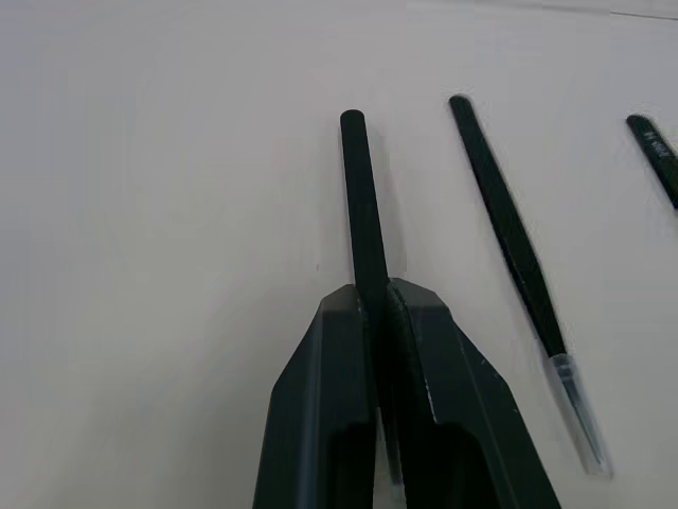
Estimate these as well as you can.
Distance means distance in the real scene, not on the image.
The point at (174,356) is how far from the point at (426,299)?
It's about 57 mm.
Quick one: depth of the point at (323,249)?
The camera is 111 mm from the point at (323,249).
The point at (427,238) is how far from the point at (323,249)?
Best guess: 29 mm.
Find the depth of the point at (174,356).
The depth is 93 mm.
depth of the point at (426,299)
About 78 mm.
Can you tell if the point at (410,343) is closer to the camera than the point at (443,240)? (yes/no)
Yes.
